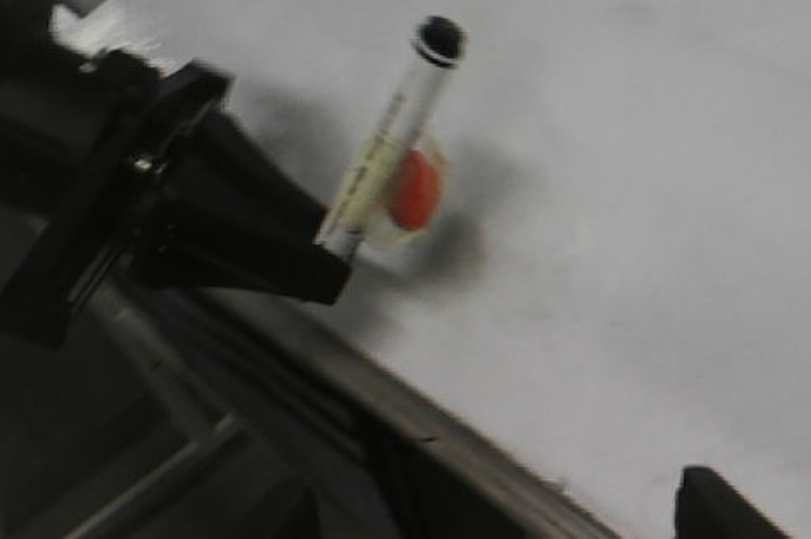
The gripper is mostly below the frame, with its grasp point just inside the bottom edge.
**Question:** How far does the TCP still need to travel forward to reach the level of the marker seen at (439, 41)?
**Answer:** approximately 17.5 centimeters

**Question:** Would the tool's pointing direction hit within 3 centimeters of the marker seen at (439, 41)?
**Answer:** no

